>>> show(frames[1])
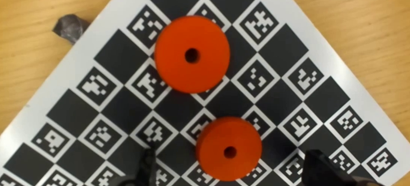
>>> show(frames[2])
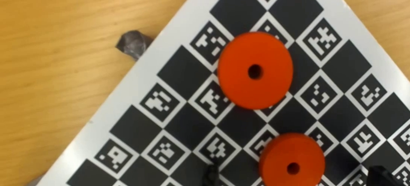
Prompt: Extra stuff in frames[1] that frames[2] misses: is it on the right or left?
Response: Right

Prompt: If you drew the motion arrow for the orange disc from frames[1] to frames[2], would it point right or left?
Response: Right

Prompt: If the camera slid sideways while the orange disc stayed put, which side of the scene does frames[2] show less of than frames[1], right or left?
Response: Right

